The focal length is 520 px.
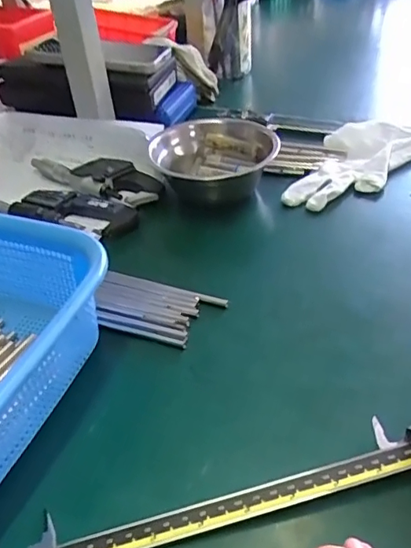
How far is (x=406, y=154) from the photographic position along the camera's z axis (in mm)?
550

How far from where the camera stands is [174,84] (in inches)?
25.76

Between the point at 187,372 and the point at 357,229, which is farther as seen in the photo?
the point at 357,229

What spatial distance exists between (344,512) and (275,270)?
0.704ft

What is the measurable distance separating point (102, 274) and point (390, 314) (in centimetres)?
21.8

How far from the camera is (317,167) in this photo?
1.791ft

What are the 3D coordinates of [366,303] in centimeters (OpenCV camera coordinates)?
(12.7, 2.3, 40.1)

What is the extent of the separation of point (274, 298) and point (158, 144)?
20.5 cm

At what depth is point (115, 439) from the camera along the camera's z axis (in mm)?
319

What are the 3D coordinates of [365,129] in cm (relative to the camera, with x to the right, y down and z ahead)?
(17.0, -15.2, 56.2)

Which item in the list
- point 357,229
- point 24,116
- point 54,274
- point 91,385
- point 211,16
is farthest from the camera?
point 211,16

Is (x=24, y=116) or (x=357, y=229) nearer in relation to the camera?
(x=357, y=229)

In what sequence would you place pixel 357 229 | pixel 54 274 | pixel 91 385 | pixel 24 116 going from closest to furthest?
pixel 91 385
pixel 54 274
pixel 357 229
pixel 24 116

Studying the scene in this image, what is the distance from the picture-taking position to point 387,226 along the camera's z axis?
18.63 inches

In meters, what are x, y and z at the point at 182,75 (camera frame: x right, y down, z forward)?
(-0.026, -0.238, 0.671)

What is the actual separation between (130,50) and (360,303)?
430mm

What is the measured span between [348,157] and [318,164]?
0.040m

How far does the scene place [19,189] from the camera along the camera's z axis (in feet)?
1.940

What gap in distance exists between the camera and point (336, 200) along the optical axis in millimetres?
508

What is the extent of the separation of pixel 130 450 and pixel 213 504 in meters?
0.068

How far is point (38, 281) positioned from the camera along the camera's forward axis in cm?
40.3

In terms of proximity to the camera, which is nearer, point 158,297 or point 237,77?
point 158,297

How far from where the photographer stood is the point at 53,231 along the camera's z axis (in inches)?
14.92
